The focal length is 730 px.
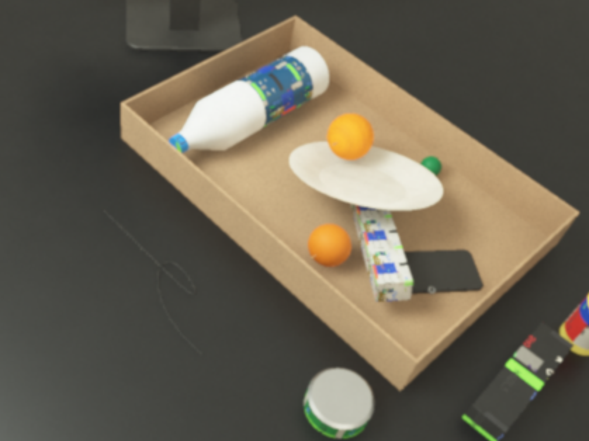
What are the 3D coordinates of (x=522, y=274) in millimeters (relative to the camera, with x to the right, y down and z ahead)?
(339, 82, 1131)

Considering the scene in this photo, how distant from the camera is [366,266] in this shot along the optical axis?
1104mm

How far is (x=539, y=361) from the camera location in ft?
3.294

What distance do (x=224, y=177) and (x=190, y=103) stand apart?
18.2cm

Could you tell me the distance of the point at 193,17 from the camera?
1374 millimetres

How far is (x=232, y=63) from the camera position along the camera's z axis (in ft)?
4.260

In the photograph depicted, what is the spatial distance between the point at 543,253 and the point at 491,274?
8.9cm

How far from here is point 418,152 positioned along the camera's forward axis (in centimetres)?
128.4

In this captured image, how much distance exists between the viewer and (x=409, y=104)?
4.165 ft

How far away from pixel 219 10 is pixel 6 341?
0.808 metres

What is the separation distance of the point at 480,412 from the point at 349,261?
0.287 meters

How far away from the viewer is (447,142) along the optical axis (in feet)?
4.108

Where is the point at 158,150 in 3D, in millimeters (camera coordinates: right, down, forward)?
(-213, -108, 1131)

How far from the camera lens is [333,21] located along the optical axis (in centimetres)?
149.9

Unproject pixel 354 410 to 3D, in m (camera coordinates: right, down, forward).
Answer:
(0.074, 0.237, 0.912)

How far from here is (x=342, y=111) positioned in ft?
4.337
